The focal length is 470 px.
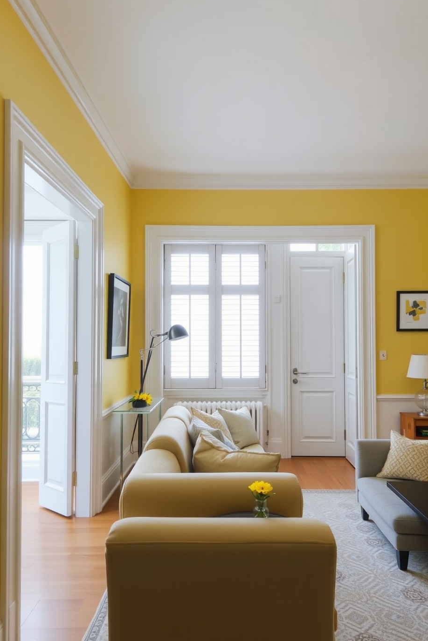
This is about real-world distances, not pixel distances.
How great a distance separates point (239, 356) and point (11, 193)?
369 cm

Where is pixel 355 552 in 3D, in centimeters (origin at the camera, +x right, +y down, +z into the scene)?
(92, 151, 306)

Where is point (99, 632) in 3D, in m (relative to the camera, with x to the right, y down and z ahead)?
(-0.55, 1.49, 2.26)

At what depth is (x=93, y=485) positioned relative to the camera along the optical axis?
376 centimetres

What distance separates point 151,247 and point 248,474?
337 cm

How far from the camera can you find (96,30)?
2.60 m

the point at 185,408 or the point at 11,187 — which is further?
the point at 185,408

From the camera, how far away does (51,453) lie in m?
3.88

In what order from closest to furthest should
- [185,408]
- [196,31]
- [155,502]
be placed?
[155,502]
[196,31]
[185,408]

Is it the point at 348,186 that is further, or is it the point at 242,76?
the point at 348,186

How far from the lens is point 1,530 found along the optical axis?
2.10m

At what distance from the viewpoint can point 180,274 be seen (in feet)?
17.9

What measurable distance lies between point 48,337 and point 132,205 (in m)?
1.91

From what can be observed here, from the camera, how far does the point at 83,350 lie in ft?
12.2

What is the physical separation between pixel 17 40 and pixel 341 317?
444cm

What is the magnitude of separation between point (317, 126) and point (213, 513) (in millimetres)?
3139

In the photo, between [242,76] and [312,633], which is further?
[242,76]

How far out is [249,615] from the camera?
157cm

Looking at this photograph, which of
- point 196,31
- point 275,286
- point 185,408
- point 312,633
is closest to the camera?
point 312,633

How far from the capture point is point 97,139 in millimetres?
3792

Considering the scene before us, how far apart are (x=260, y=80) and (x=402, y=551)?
10.2 feet

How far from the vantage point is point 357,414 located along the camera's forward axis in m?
4.97

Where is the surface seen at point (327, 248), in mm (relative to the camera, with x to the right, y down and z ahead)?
(1411, -892, 5802)
